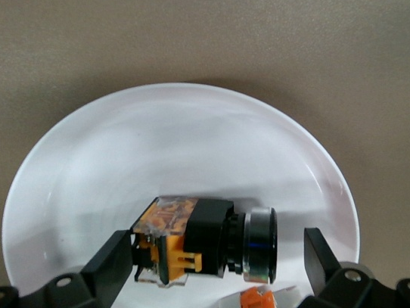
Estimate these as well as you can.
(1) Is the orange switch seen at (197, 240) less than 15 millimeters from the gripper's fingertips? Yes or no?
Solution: No.
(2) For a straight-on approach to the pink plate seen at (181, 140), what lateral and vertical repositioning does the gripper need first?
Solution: Left by 18 millimeters; up by 53 millimeters.
